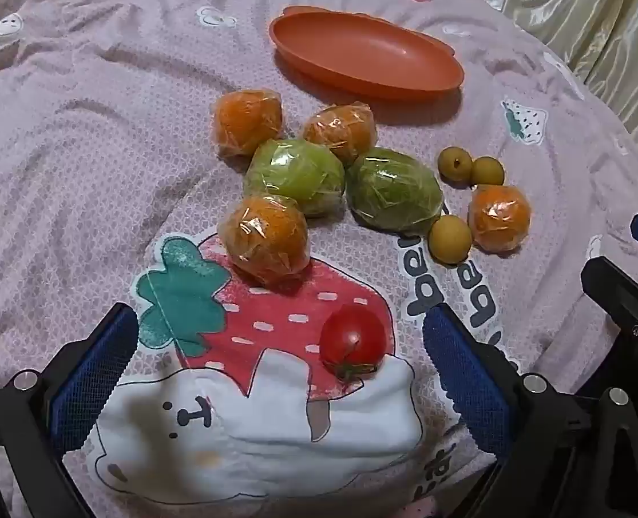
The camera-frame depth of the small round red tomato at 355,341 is 13.9 centimetres.
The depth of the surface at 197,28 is 22.8 centimetres.
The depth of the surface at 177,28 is 22.0 centimetres.
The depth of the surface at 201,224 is 16.0 centimetres.
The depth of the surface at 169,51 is 20.7 centimetres.
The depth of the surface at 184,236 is 15.5 centimetres.
